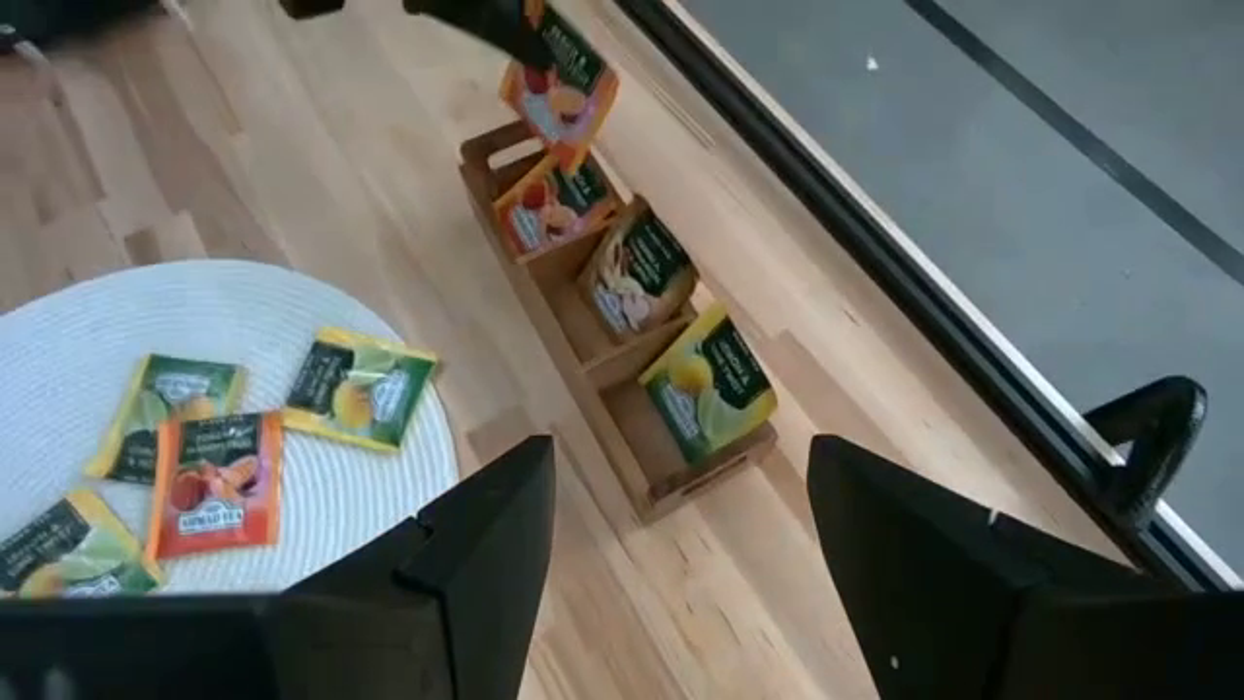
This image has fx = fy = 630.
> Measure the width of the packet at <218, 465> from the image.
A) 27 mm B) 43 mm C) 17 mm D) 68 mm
D) 68 mm
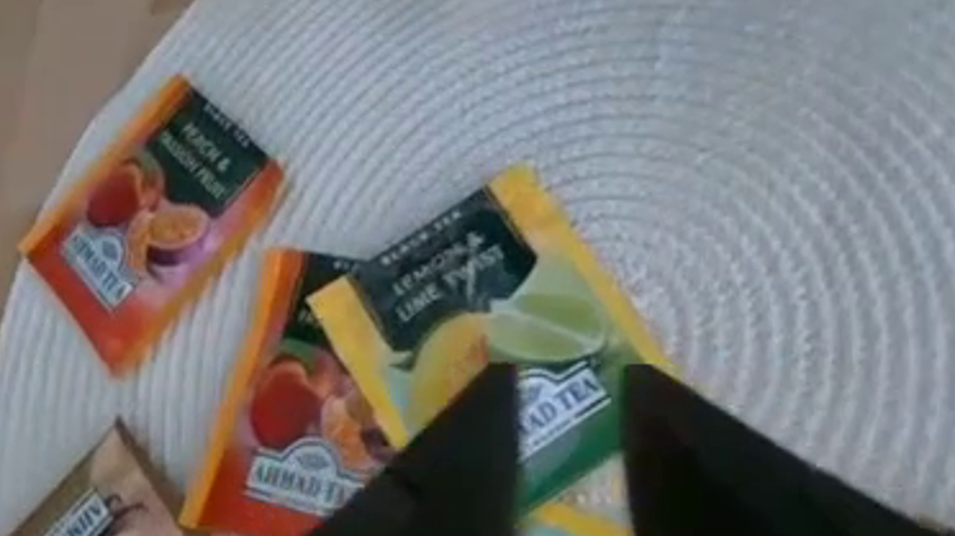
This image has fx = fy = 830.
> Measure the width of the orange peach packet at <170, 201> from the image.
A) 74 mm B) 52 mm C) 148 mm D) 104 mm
A) 74 mm
